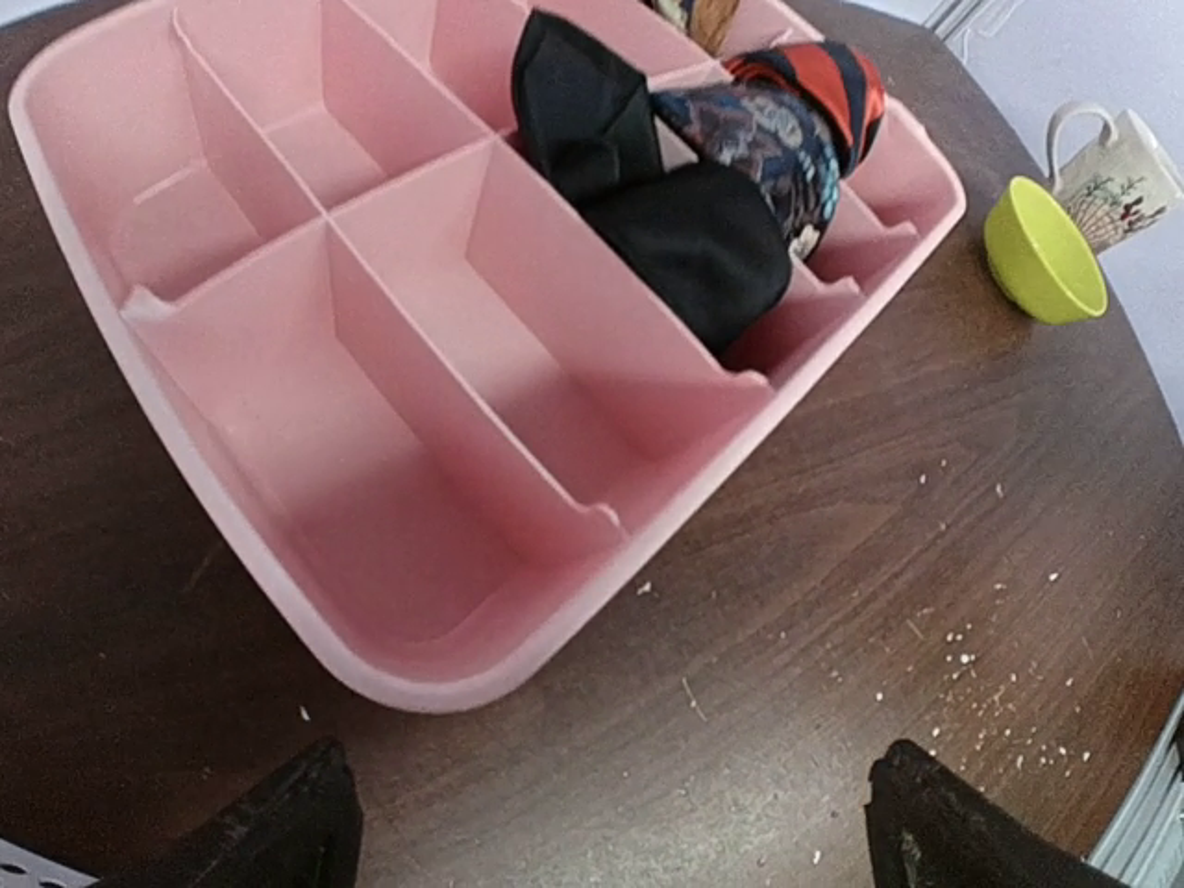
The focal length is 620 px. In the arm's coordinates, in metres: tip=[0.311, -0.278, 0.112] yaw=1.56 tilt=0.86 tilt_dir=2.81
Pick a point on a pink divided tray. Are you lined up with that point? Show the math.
Pink divided tray: pixel (437, 417)
Going straight down, the gripper lands at: (502, 739)
Gap right in the picture ≈ -0.031 m
Gap up in the picture ≈ 0.090 m
Picture right, in the arm's axes = (cos(yaw), sin(yaw)) = (cos(1.56), sin(1.56)) = (0.011, 1.000)
Picture up, in the arm's axes = (-sin(yaw), cos(yaw)) = (-1.000, 0.011)
Move = gap right × picture right + gap up × picture up = -0.031 × (0.011, 1.000) + 0.090 × (-1.000, 0.011) = (-0.090, -0.030) m
Goal = tip + move = (0.311, -0.278) + (-0.090, -0.030) = (0.221, -0.308) m
Distance to move = √((-0.090)² + (-0.030)²) = 0.095 m
Lined up (within 0.02 m)? 0.095 ≥ 0.02, so no
